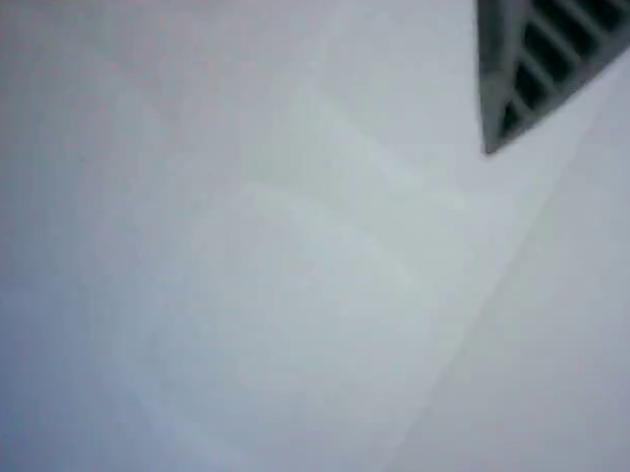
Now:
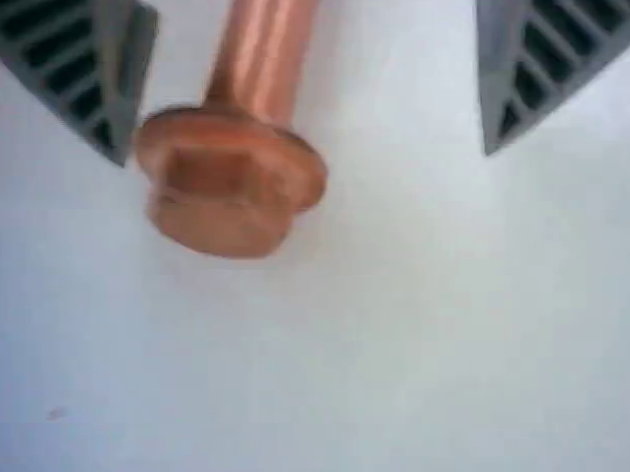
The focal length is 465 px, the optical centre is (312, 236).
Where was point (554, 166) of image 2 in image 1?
out of view
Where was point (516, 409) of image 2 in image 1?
out of view
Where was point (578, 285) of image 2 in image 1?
out of view
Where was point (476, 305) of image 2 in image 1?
out of view
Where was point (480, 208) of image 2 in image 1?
out of view
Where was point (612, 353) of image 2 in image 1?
out of view
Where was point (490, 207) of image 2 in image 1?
out of view
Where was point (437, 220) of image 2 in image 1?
out of view
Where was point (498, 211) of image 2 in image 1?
out of view
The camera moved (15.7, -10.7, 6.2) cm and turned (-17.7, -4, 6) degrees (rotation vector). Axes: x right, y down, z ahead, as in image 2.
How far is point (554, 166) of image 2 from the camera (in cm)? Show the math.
In image 1: out of view, so can't triangulate
Depth ≈ 11.2 cm
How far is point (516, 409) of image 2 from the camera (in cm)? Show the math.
In image 1: out of view, so can't triangulate
Depth ≈ 14.1 cm
